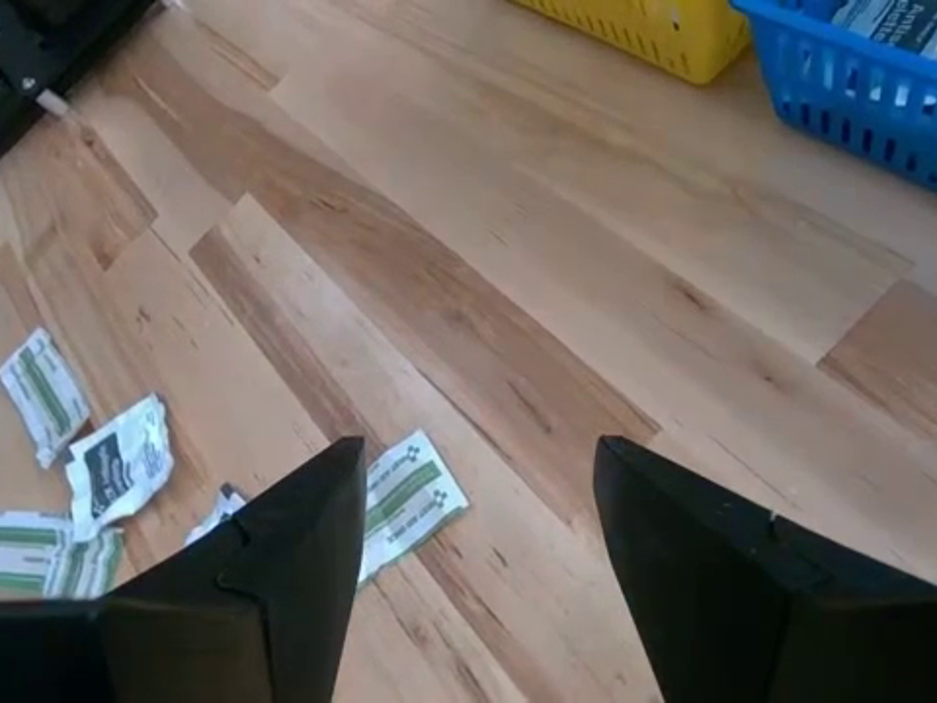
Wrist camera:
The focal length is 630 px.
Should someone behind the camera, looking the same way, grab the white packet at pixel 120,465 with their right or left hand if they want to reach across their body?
right
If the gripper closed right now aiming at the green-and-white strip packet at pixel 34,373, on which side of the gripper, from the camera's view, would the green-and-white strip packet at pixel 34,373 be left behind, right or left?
left
